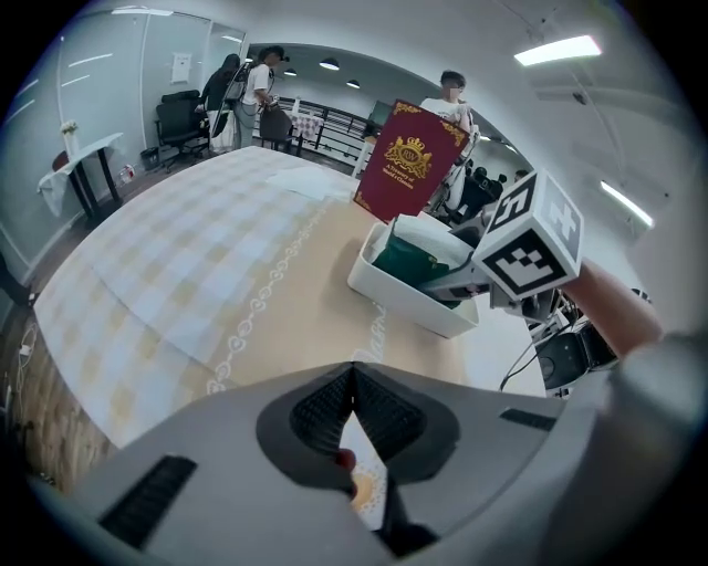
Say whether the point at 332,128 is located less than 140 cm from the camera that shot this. no
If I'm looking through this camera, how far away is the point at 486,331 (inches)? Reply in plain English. Relative to the camera, the point at 486,331 sits at a depth of 12.6 in.
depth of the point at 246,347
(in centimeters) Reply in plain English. The point at 246,347 sits 15.1 cm from the camera.
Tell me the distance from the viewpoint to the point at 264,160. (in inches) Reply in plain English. The point at 264,160 lies at roughly 16.6 in from the camera.
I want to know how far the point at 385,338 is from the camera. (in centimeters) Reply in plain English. The point at 385,338 appears at a camera distance of 22.0 cm.
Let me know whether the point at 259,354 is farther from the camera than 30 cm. no
